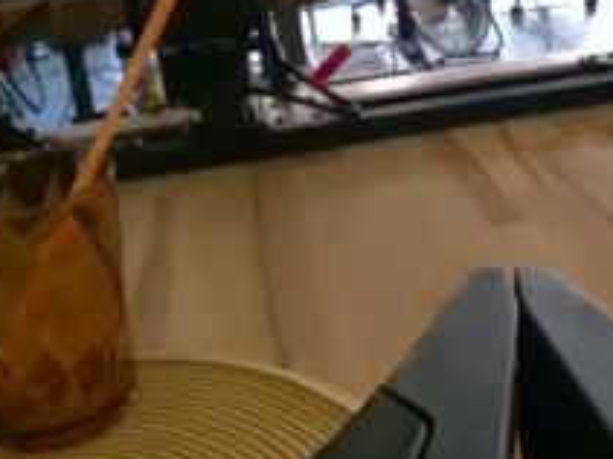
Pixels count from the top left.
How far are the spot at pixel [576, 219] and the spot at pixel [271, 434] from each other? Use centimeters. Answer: roughly 25.4 centimeters
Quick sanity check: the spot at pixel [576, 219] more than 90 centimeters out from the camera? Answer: nope
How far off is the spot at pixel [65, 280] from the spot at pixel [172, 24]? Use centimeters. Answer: roughly 36.0 centimeters
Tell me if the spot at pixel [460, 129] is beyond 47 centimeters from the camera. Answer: yep
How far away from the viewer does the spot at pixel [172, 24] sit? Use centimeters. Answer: roughly 71.9 centimeters
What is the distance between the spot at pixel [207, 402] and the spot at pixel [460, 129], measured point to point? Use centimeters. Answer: roughly 39.3 centimeters
